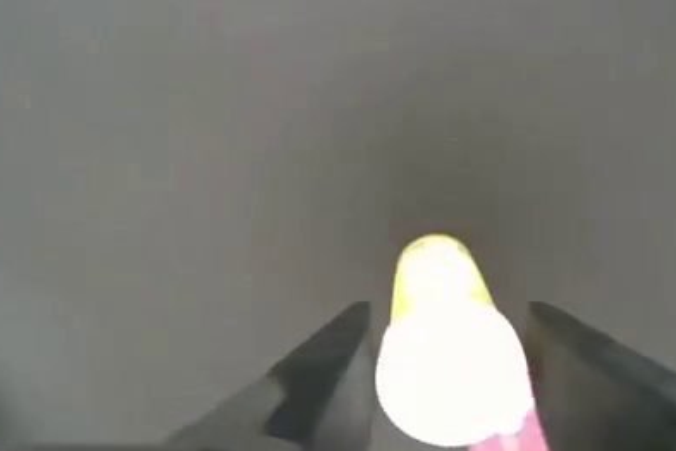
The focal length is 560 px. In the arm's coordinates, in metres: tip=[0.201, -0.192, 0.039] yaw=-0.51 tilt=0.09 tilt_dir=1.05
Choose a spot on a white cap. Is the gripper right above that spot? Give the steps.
White cap: pixel (448, 355)
Spot straight below the gripper: (444, 327)
Error right in the image: about 0.000 m
Error up in the image: about 0.001 m
Image right, in the arm's axes = (cos(yaw), sin(yaw)) = (cos(-0.51), sin(-0.51)) = (0.873, -0.488)
Image up, in the arm's axes = (-sin(yaw), cos(yaw)) = (0.488, 0.873)
Move = error right * image right + error up * image up = 0.000 * (0.873, -0.488) + 0.001 * (0.488, 0.873) = (0.000, 0.001) m
New position = tip + move = (0.201, -0.192) + (0.000, 0.001) = (0.201, -0.191) m
Distance to move = sqrt(0.000^2 + 0.001^2) = 0.001 m
Lined up (within 0.02 m)? 0.001 < 0.02, so yes
